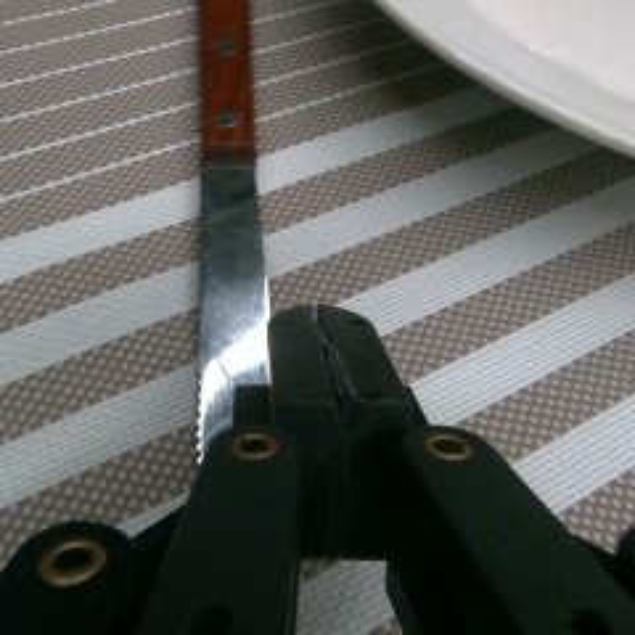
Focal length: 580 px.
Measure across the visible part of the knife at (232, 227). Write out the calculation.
True size: about 1.3 cm
Endpoints: (202, 227), (260, 227)
Size in pixels = 260 - 202 = 58 px
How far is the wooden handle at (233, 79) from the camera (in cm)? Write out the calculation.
True size: about 1.3 cm
Endpoints: (202, 79), (250, 79)
Size in pixels = 250 - 202 = 48 px
Distance = focal length * true size / size in pixels = 580 * 1.3 / 48 = 15.7 cm
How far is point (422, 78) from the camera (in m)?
0.161
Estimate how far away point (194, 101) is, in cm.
15.2
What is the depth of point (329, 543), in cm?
7.7
